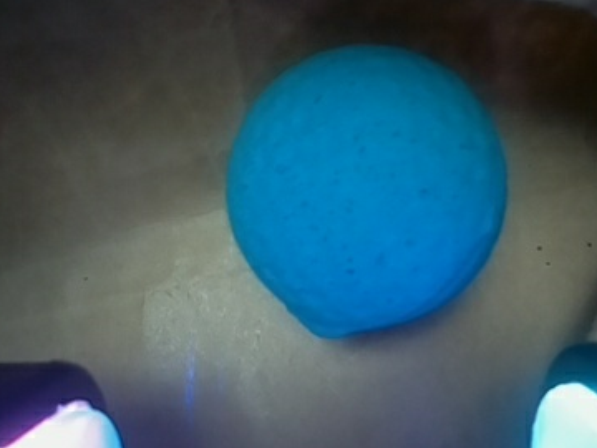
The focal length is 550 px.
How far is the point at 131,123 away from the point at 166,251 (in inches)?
0.91

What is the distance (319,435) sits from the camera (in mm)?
92

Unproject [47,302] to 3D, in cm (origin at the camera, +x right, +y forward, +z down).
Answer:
(-4.5, 9.7, 1.4)

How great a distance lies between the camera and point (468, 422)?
0.300ft

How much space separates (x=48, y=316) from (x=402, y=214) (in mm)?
67

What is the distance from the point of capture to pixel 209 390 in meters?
0.094

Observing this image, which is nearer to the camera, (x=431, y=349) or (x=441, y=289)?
(x=441, y=289)

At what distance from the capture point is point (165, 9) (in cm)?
7.8

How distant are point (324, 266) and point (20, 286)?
61 millimetres

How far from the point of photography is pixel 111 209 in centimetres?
9.7

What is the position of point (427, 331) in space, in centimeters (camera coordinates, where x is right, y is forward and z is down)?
(2.2, 9.4, 1.8)

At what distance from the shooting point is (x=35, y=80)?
8.2 cm

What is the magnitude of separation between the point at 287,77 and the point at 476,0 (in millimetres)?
38

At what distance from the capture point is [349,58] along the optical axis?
2.86 inches

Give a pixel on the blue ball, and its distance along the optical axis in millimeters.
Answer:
[367,188], 65 millimeters

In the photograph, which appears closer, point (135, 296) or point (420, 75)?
point (420, 75)

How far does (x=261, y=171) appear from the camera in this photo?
71mm
